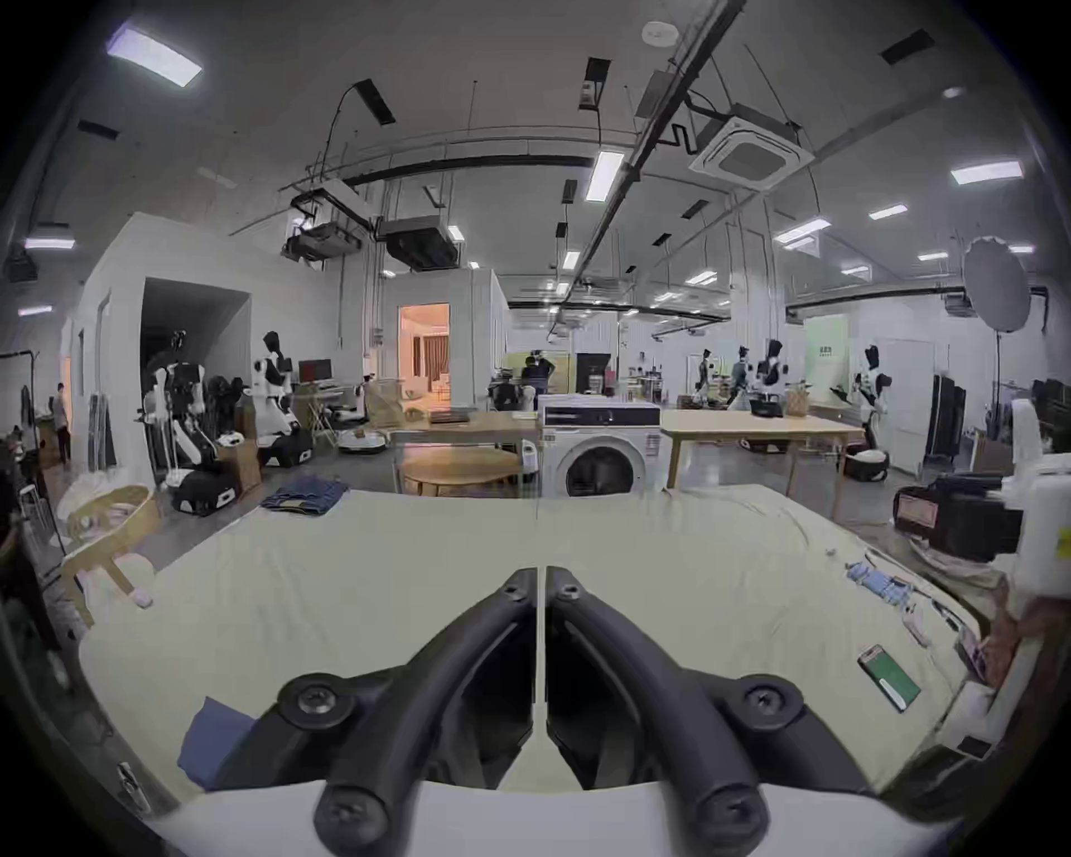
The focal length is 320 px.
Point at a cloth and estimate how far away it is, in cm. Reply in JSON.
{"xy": [310, 495], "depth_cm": 88.5}
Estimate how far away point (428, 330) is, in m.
6.41
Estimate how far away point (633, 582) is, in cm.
60.9
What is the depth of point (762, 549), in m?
0.66
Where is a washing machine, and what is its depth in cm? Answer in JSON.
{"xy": [600, 444], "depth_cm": 148.1}
